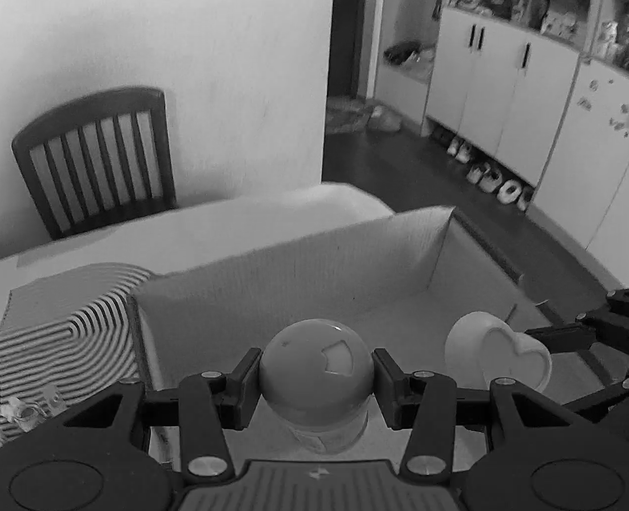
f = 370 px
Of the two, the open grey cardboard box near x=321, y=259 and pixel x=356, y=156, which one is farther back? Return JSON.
{"value": "pixel x=356, y=156"}

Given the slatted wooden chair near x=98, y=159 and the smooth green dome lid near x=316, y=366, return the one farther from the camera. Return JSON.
{"value": "slatted wooden chair"}

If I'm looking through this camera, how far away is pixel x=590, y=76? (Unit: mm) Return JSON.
{"value_mm": 1218}

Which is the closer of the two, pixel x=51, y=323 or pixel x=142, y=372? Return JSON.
{"value": "pixel x=142, y=372"}

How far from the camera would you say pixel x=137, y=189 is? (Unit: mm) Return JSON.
{"value_mm": 1054}

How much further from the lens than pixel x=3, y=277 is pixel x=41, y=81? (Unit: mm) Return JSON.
{"value_mm": 352}

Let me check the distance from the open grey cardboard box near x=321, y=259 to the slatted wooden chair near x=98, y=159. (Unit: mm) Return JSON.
{"value_mm": 952}

